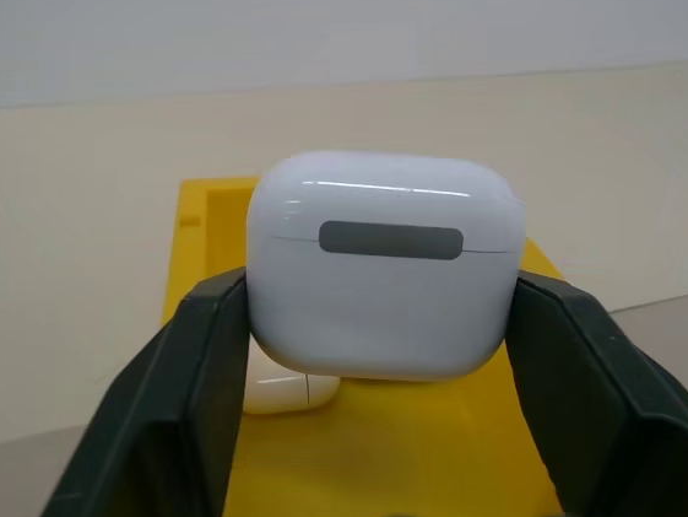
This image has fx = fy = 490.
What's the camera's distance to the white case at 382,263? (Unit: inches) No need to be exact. Maybe 3 in.
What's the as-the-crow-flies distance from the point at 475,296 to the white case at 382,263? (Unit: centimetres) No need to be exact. About 2 cm.
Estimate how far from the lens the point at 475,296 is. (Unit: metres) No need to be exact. Somewhere near 0.09 m.
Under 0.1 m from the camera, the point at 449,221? Yes
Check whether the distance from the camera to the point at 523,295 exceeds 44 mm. Yes
